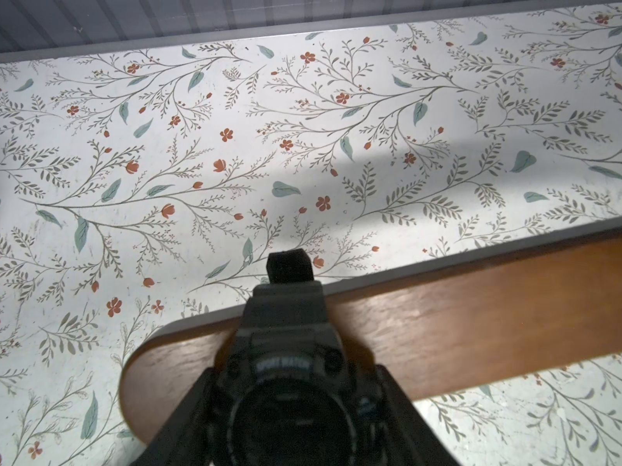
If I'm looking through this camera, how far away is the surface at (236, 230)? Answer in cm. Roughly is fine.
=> about 27 centimeters
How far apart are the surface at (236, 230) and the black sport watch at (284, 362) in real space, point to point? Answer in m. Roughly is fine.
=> about 0.22 meters
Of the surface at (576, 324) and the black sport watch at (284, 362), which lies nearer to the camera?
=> the black sport watch at (284, 362)
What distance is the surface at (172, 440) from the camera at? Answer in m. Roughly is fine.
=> about 0.06 meters
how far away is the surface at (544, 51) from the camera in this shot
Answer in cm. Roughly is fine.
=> about 34 centimeters
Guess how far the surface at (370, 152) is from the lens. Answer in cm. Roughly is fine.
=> about 30 centimeters
